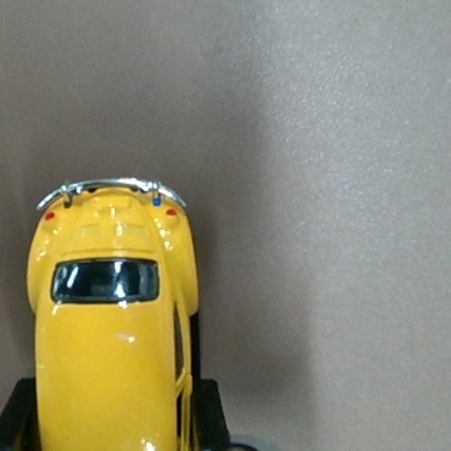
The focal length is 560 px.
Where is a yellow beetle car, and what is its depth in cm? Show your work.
Pixel: (112, 275)
Endpoints: (36, 357), (190, 357)
Size in pixels = 190 - 36 = 154 px
Physical size ~ 3.6 cm
Depth = focal length * physical size / size in pixels = 560 * 3.6 / 154 = 13.1 cm
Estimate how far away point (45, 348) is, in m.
0.127
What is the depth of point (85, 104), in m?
0.157
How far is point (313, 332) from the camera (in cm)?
15.9
